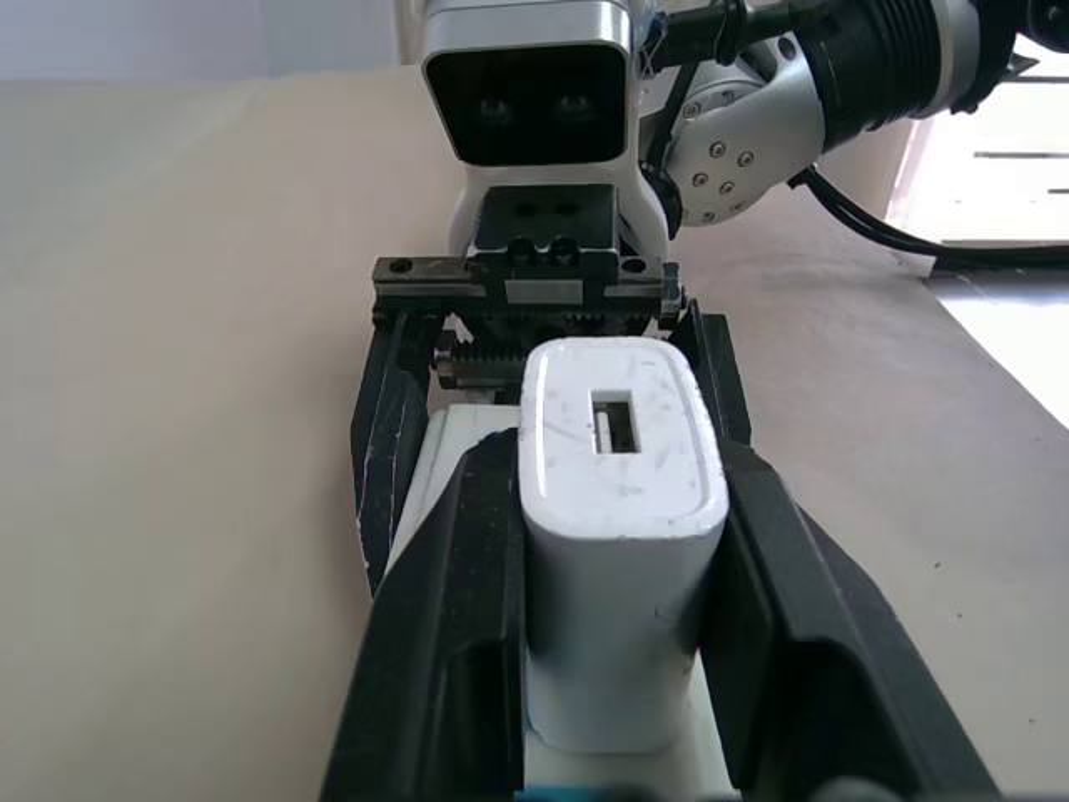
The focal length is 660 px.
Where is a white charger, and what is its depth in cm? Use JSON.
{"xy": [620, 550], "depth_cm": 6.6}
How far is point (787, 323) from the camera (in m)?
0.269
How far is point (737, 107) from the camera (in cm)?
21.6
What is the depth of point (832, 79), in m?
0.218
